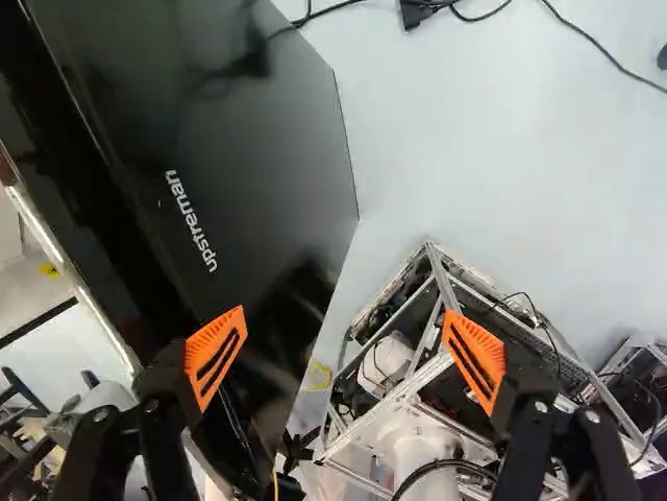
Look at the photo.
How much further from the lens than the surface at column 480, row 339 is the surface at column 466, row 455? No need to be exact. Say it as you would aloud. Thirty-seven centimetres.
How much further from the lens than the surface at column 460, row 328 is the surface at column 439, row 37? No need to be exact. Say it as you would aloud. Fifty-one centimetres.
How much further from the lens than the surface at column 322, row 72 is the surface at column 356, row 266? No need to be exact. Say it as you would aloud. Thirty-eight centimetres.
